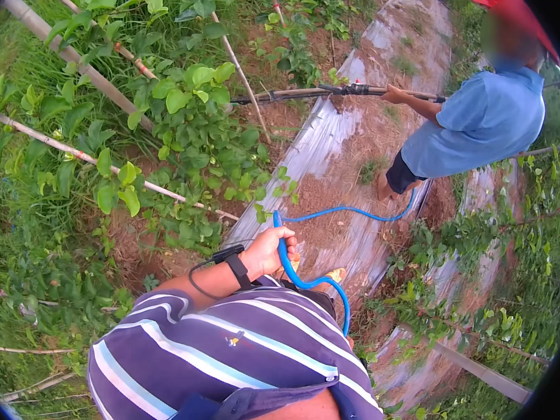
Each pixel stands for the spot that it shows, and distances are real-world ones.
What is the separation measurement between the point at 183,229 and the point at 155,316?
2.353 ft

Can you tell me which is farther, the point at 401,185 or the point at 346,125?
the point at 346,125

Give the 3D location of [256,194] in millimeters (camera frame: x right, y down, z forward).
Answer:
(-118, -78, 1101)

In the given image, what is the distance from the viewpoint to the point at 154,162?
3.592 ft

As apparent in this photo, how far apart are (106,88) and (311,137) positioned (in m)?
1.180

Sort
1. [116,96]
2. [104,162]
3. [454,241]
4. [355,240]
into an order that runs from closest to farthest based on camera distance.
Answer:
[104,162]
[116,96]
[454,241]
[355,240]

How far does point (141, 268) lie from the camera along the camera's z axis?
3.693 ft

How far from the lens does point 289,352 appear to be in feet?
0.673

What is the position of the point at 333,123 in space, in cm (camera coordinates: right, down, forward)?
(37.8, -59.6, 138.9)

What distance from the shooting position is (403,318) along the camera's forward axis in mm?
1085

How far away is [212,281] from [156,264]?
101.3cm

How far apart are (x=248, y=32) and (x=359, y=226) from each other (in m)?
1.750

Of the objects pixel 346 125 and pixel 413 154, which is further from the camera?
pixel 346 125

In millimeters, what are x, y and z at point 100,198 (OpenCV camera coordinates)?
(-442, -24, 398)

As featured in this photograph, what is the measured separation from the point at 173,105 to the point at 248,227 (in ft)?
2.782

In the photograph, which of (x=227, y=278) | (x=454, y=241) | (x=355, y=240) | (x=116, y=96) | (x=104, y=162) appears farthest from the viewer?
(x=355, y=240)

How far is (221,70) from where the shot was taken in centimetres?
52.0

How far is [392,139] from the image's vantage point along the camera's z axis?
4.853 feet

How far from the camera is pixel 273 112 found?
1.292 metres

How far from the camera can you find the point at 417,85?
1569 millimetres

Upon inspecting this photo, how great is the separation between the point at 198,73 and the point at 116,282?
136.1 centimetres

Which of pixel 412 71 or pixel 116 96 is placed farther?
pixel 412 71

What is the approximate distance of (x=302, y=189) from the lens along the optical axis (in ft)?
4.302
